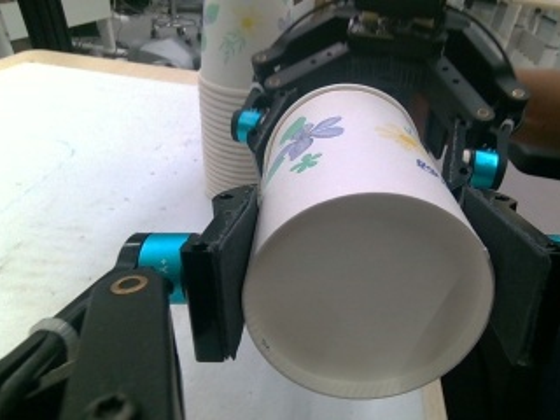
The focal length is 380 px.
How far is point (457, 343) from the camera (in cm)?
8.5
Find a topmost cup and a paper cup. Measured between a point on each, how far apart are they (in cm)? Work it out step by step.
Topmost cup: at (247, 23), depth ≈ 23.2 cm
Paper cup: at (368, 289), depth ≈ 8.2 cm
Offset in the image plane ≈ 14.3 cm
Depth offset = 23.2 - 8.2 = 15.0 cm
Total distance = √(offset in the image plane² + depth offset²) = √(14.3² + 15.0²) = 20.7 cm
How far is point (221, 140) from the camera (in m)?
0.274
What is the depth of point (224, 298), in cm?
7.6
